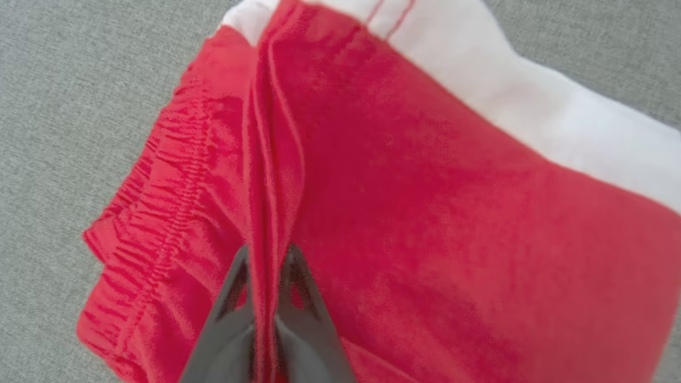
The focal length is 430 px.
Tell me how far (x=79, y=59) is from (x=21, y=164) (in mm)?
51

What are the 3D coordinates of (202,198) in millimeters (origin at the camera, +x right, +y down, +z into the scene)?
(-38, 2, 115)

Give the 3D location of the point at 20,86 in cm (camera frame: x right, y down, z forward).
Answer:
(-13.7, -4.6, 16.8)

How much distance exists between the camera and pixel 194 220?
11.5 centimetres

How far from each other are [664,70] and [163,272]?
0.178 metres

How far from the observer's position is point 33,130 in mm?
165

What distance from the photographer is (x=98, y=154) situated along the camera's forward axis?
16.1 centimetres

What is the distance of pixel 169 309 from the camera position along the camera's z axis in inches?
4.52

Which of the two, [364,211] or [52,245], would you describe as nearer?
[364,211]

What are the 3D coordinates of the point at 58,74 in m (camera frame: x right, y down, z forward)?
(-0.118, -0.050, 0.168)

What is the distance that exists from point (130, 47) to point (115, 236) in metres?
0.085

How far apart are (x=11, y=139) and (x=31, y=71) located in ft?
0.100

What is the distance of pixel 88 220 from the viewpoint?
0.520ft

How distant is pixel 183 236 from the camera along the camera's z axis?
4.52 inches

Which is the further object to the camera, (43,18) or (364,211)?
(43,18)

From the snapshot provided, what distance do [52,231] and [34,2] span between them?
10.3 centimetres

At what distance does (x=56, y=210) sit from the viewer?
160mm

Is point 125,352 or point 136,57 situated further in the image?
point 136,57

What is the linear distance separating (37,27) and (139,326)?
0.474 feet

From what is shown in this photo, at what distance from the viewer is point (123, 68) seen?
16.6 centimetres

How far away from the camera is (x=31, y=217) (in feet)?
0.526
